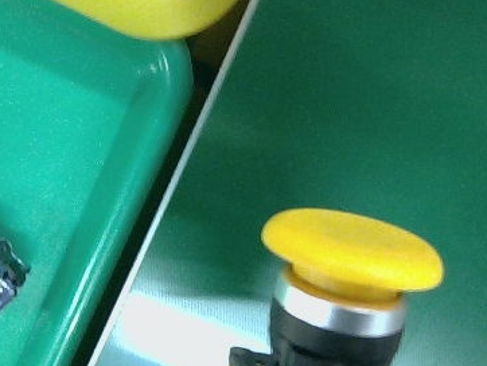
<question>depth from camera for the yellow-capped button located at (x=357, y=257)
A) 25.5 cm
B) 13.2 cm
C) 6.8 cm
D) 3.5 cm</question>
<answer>B)</answer>
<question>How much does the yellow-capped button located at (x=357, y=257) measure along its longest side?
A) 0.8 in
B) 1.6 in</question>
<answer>B)</answer>
